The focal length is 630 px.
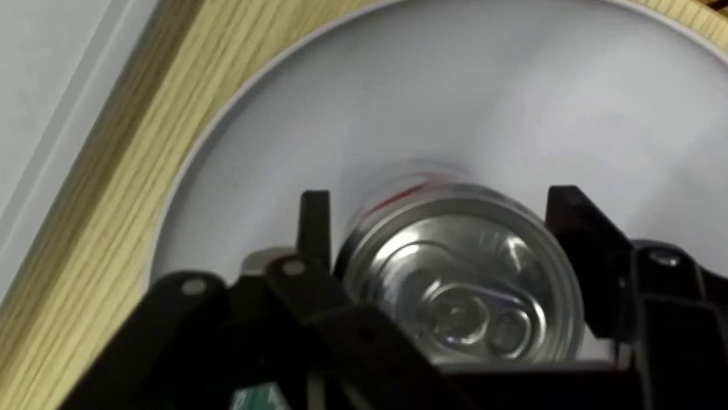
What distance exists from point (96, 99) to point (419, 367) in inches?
7.10

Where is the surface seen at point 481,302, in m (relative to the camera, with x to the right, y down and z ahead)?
(0.027, 0.022, 0.150)

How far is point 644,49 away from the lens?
9.36 inches

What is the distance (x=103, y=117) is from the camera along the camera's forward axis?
0.748 ft

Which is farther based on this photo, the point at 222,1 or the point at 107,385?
the point at 222,1

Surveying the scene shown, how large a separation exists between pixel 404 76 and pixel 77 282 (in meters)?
0.154

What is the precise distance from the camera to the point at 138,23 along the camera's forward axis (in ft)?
0.712

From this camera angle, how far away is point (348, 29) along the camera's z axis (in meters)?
0.226

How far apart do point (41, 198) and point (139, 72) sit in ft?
0.194

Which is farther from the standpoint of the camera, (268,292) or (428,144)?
(428,144)

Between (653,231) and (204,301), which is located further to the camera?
(653,231)

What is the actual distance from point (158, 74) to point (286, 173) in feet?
0.206

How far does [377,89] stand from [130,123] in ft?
0.319

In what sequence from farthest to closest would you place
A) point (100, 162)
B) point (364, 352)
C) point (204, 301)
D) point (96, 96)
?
point (100, 162) → point (96, 96) → point (204, 301) → point (364, 352)

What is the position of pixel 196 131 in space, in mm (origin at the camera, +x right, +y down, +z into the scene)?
(-66, -29, 244)

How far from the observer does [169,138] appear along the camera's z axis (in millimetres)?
243

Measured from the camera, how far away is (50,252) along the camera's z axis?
25.0 centimetres

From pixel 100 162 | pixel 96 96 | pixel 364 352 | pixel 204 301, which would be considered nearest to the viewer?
pixel 364 352

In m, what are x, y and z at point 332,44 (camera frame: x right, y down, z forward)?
(-0.012, -0.059, 0.228)

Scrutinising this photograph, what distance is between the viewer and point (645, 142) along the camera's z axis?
0.813 feet

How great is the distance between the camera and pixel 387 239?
0.149m

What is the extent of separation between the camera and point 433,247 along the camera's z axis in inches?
5.88

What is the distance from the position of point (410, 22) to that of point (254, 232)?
0.327 ft
